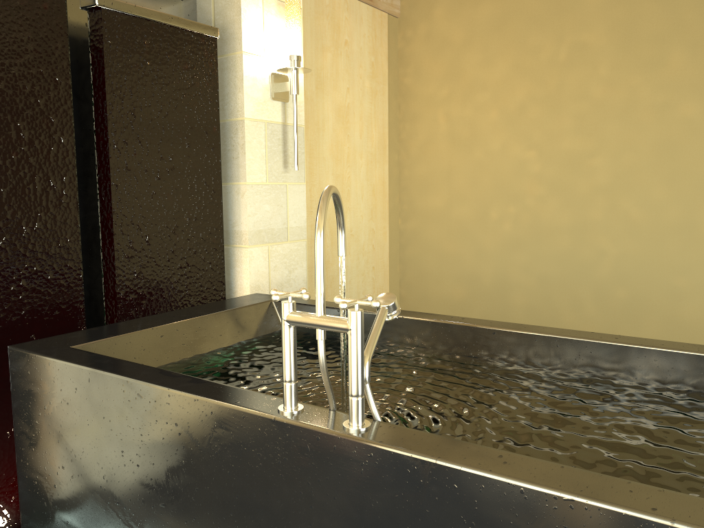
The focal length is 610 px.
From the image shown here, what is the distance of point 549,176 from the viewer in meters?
4.18

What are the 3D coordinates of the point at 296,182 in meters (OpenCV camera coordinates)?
(-0.30, -0.39, 3.27)

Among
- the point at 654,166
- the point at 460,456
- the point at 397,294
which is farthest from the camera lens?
the point at 397,294

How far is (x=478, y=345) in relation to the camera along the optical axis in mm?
2010

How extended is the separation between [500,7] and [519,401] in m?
3.44

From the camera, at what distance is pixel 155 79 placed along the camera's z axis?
8.25 feet

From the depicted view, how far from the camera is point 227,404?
1292mm

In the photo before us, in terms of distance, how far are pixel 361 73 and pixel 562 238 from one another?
181 cm

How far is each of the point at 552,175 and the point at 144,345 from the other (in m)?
3.11

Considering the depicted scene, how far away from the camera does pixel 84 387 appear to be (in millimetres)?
1592

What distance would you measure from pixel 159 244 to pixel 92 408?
43.0 inches

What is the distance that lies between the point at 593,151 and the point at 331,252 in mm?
1852

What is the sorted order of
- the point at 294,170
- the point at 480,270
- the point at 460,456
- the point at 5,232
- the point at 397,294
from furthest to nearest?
1. the point at 397,294
2. the point at 480,270
3. the point at 294,170
4. the point at 5,232
5. the point at 460,456

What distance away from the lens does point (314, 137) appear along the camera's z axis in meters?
3.90

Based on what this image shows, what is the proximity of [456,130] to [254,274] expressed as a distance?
2.21 meters

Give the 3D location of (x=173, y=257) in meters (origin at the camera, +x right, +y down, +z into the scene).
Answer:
(-0.77, 0.01, 2.64)

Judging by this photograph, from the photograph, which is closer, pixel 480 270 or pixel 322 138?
pixel 322 138

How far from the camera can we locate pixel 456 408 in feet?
5.17

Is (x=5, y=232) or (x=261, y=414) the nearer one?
(x=261, y=414)

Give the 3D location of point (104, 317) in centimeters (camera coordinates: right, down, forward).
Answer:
(-100, 25, 246)

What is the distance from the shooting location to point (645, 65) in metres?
3.79

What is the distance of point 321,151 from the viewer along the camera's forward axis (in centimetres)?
397

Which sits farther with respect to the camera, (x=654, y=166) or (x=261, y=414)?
(x=654, y=166)
